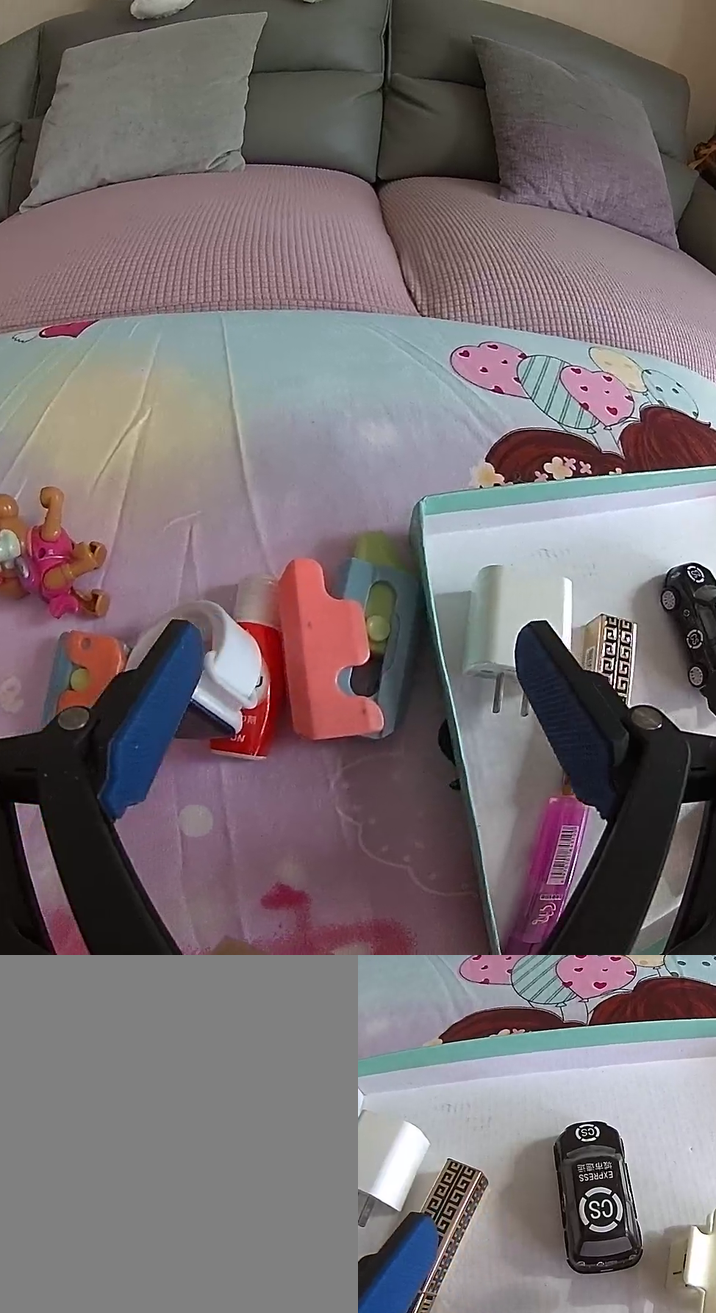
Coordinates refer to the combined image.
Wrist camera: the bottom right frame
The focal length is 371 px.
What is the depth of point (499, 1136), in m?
0.193
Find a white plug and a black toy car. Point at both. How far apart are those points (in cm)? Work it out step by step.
White plug: pixel (382, 1165), depth ≈ 15.6 cm
Black toy car: pixel (597, 1205), depth ≈ 14.4 cm
Difference in the image plane ≈ 10.2 cm
Depth difference = 15.6 - 14.4 = 1.2 cm
Distance = sqrt(difference in the image plane^2 + depth difference^2) = sqrt(10.2^2 + 1.2^2) = 10.3 cm
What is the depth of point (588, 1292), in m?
0.150
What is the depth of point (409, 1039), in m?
0.237
